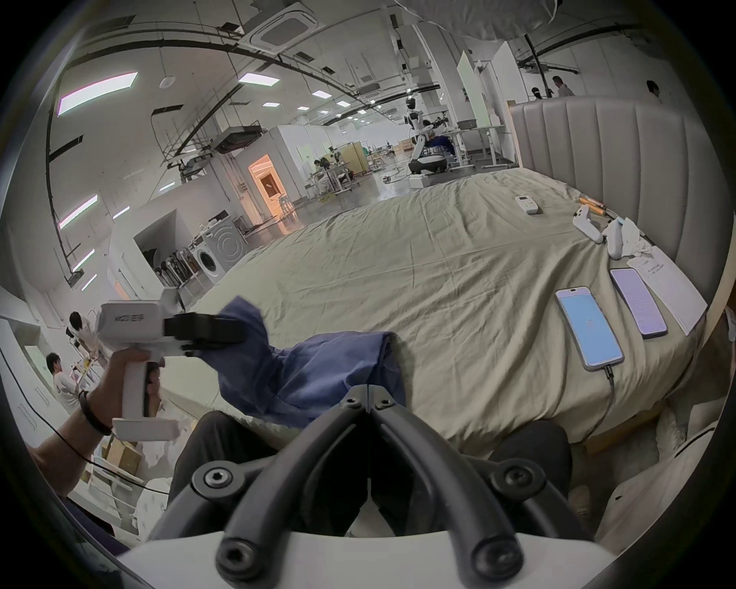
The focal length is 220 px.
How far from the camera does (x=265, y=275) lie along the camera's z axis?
0.847 meters

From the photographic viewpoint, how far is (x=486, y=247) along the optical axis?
0.441 m

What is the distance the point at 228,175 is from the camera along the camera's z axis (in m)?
5.788

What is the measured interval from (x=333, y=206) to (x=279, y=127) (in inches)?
165.28

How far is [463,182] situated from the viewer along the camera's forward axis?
0.909m

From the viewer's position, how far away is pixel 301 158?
19.983 feet

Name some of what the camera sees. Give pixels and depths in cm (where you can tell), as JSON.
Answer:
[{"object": "small remote", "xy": [526, 204], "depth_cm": 50.3}, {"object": "shirt", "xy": [318, 374]}, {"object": "padded headboard", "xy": [596, 159]}]

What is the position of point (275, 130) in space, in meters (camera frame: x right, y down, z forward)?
(-2.976, -5.319, 5.306)

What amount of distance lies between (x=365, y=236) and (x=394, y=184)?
12.656 ft

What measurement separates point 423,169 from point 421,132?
694 millimetres

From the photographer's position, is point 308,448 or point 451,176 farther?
point 451,176

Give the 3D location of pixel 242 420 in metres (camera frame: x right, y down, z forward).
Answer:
(-0.230, 0.230, 0.311)

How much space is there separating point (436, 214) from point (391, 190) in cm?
333.0

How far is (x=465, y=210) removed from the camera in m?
0.633

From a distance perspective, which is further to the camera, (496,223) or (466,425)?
(496,223)

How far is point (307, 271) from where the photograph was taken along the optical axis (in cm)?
69.2

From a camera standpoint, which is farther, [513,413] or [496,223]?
[496,223]

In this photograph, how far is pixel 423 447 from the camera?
60 millimetres
